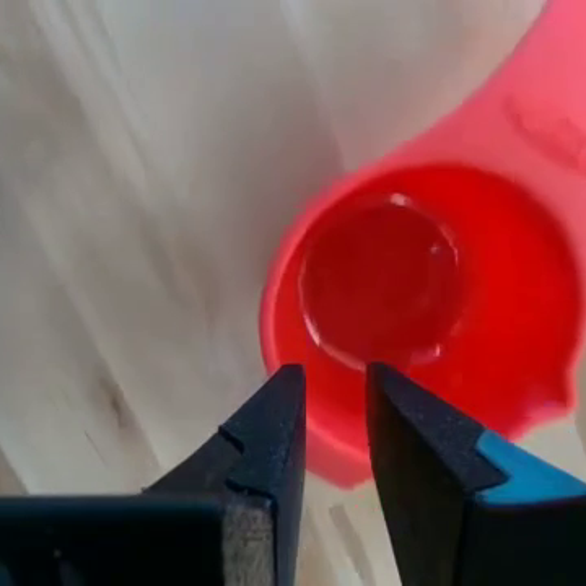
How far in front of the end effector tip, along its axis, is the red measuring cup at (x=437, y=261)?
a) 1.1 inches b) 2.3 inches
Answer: b) 2.3 inches
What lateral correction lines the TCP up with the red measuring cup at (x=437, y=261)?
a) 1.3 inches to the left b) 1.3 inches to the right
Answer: b) 1.3 inches to the right
